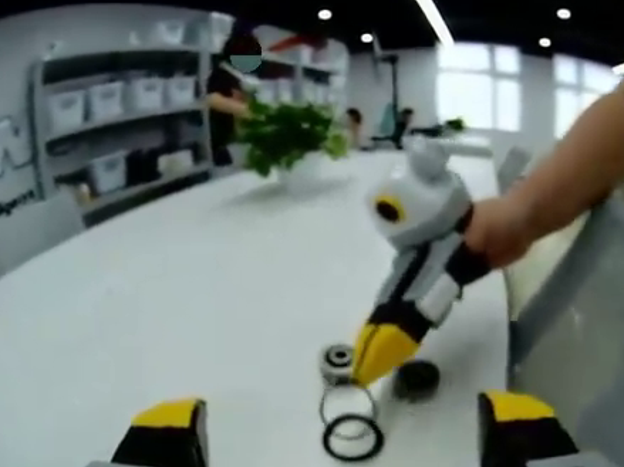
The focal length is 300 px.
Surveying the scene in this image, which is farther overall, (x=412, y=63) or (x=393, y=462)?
(x=412, y=63)

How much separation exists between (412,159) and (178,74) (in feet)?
9.535

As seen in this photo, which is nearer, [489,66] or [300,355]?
[300,355]

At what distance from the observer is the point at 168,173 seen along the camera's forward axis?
224.8cm

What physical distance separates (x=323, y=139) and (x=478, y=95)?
460.5cm

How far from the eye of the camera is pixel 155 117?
7.843 ft

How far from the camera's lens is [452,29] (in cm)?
382.3

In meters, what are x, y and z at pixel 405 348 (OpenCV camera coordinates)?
(0.064, 0.079, 0.190)

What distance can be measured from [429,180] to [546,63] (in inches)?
214.37

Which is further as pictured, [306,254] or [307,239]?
[307,239]

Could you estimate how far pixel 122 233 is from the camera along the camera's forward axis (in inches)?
29.83

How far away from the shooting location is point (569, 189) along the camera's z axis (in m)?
0.203

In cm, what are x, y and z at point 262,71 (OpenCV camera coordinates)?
(-59.8, -188.1, 311.3)

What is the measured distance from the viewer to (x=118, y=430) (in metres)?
0.195

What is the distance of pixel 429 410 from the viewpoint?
0.679ft

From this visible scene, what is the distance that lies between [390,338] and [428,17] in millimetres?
4729

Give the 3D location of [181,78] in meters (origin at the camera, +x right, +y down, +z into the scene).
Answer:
(-1.049, -1.244, 2.019)

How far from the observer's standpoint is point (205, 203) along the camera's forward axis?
0.950 m

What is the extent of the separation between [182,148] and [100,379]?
2861mm

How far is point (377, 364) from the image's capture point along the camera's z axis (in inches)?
7.45

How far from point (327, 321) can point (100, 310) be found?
14.57 inches

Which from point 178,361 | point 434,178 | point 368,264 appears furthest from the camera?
point 368,264

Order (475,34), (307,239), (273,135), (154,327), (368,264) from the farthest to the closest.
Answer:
1. (475,34)
2. (273,135)
3. (307,239)
4. (368,264)
5. (154,327)
